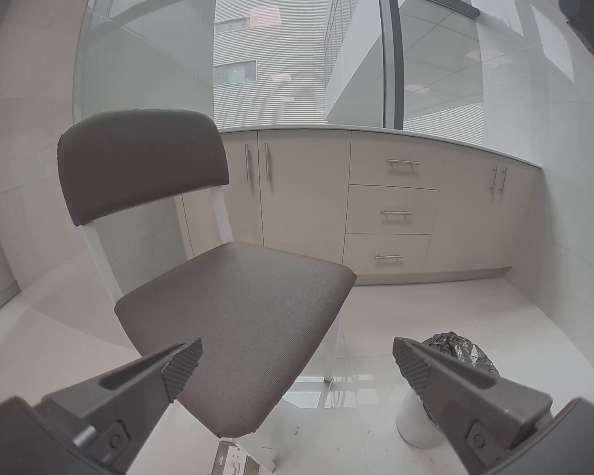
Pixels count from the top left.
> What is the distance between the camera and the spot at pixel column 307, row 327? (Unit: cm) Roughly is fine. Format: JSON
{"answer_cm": 28}
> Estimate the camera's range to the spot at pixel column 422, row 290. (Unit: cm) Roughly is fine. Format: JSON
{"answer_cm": 103}
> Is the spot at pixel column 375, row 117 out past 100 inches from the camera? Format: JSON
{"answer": false}
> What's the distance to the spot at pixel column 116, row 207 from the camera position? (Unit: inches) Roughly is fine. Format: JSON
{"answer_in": 12}
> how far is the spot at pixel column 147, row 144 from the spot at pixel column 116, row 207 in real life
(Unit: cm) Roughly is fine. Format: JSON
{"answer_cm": 14}
